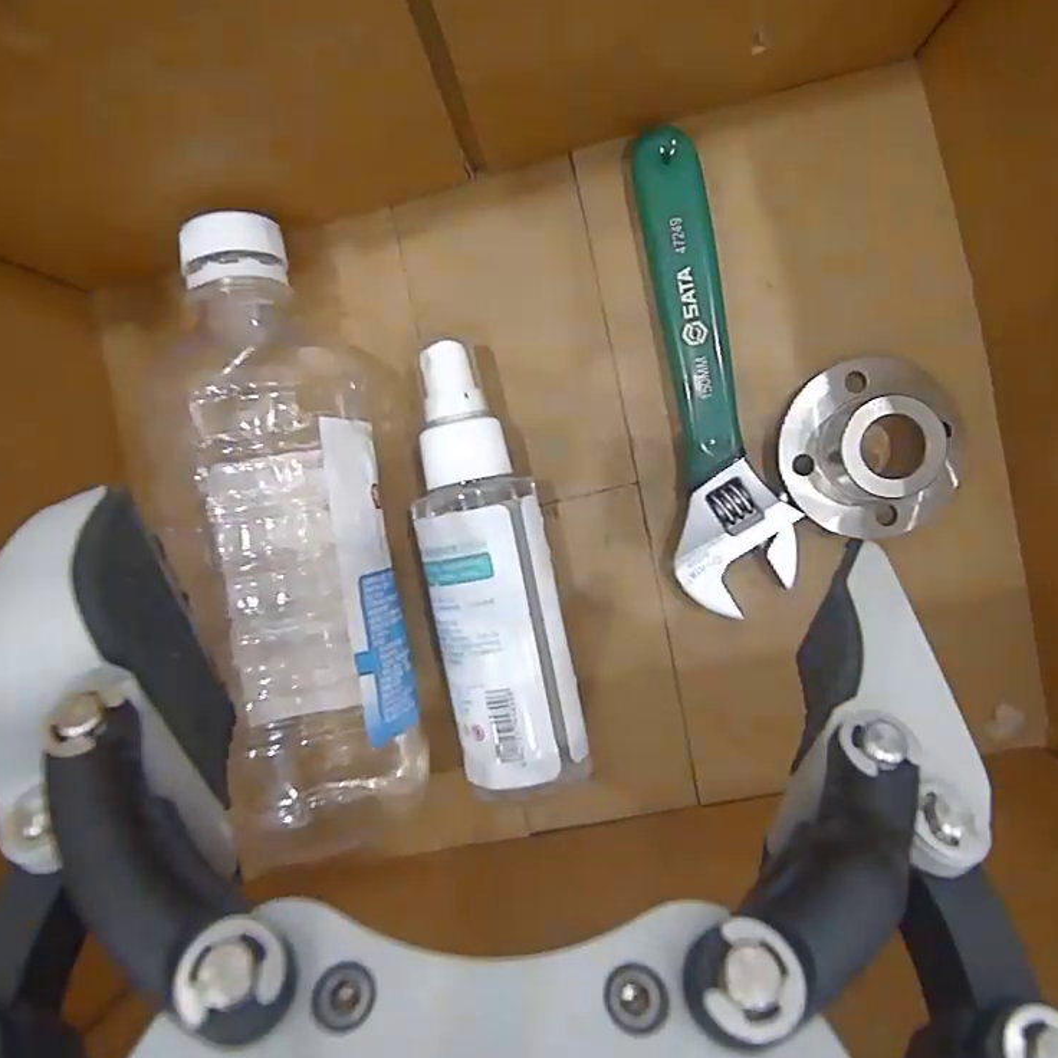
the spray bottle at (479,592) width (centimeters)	4
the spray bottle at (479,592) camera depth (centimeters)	20
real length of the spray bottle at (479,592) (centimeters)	14
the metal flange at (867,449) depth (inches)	9
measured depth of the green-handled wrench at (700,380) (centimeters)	21
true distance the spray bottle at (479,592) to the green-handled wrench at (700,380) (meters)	0.10
